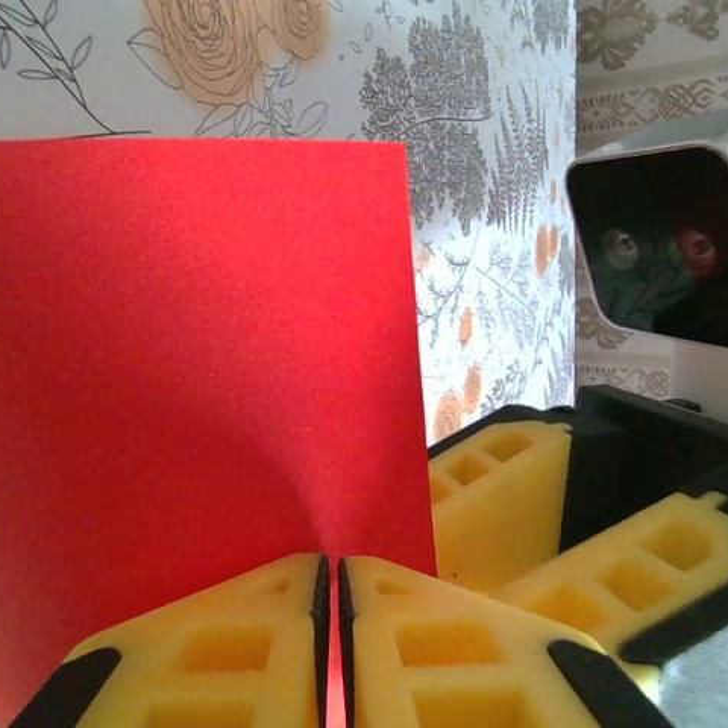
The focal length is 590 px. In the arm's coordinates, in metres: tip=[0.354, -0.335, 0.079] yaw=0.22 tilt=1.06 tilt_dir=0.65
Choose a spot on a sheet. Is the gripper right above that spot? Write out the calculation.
Sheet: pixel (137, 349)
Spot straight below the gripper: (90, 517)
Offset right in the image ≈ -0.021 m (measured in the arm's xy plane; from this camera angle, the point appears right of the landing spot)
Offset up in the image ≈ 0.038 m
Image right, in the arm's axes = (cos(yaw), sin(yaw)) = (cos(0.22), sin(0.22)) = (0.976, 0.218)
Image up, in the arm's axes = (-sin(yaw), cos(yaw)) = (-0.218, 0.976)
Move = offset right × image right + offset up × image up = -0.021 × (0.976, 0.218) + 0.038 × (-0.218, 0.976) = (-0.029, 0.033) m
Goal = tip + move = (0.354, -0.335) + (-0.029, 0.033) = (0.325, -0.302) m
Length of the move = √((-0.029)² + 0.033²) = 0.044 m
Lined up (within 0.02 m)? 0.044 ≥ 0.02, so no
